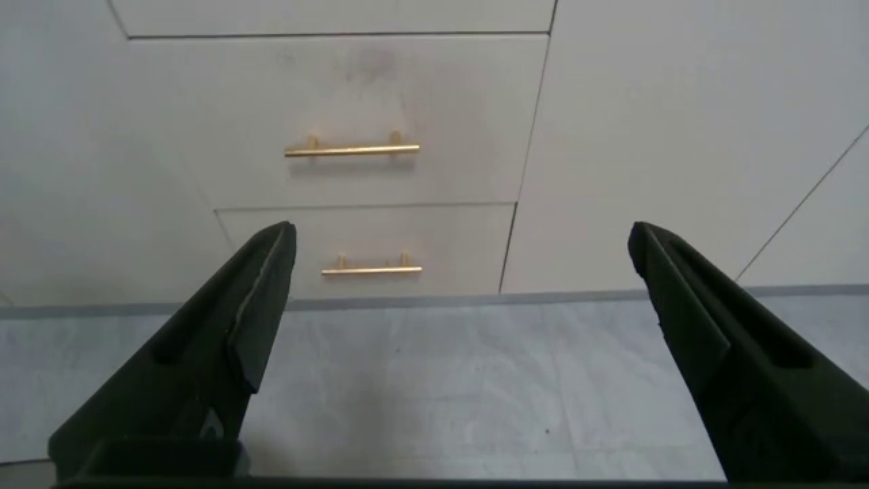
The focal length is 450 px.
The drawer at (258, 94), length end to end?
About 39.9 cm.
